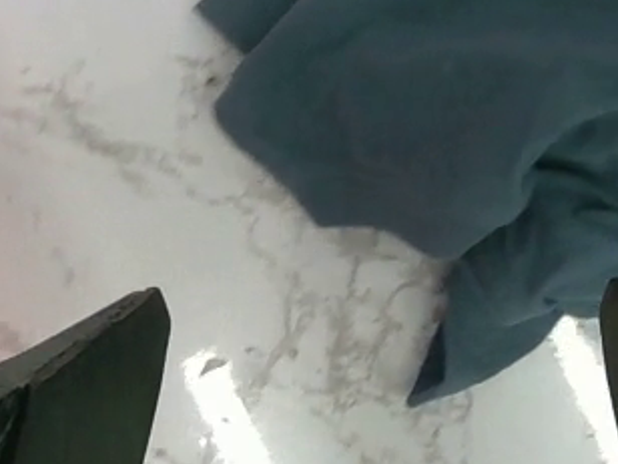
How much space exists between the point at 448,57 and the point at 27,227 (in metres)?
0.217

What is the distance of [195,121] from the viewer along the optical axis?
1.292 feet

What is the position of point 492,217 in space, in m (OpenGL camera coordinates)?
(0.078, 0.006, -0.328)

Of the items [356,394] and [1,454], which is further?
[356,394]

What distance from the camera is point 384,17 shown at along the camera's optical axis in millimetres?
372

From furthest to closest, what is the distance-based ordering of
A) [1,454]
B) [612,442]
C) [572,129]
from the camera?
[612,442] → [572,129] → [1,454]

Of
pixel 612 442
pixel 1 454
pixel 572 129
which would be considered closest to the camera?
pixel 1 454

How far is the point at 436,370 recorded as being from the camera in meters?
0.377

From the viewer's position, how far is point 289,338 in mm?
390

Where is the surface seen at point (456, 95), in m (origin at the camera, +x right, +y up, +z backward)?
(0.065, 0.060, -0.340)

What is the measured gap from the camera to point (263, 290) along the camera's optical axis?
1.284 feet

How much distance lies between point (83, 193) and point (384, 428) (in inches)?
7.34

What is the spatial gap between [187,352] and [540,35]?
225mm

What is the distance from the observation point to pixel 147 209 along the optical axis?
393 millimetres

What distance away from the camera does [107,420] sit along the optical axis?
12.3cm

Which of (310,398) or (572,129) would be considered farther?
(310,398)

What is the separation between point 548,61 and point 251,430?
223mm

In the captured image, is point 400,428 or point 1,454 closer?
point 1,454

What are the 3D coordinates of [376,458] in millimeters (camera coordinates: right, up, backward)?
(34, -111, -388)

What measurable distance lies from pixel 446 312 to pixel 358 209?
0.065 m

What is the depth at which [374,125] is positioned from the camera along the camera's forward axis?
338 mm

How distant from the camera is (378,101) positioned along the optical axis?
340mm

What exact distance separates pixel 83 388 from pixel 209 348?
28.0 cm
